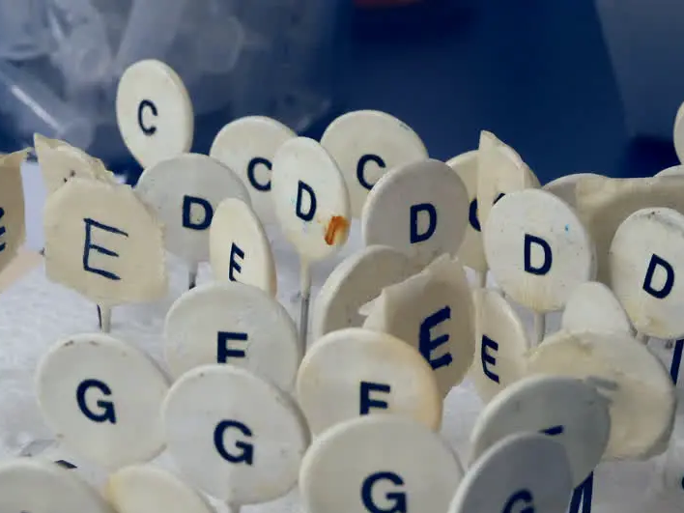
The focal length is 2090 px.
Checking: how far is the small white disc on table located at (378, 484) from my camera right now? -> 26.5 centimetres
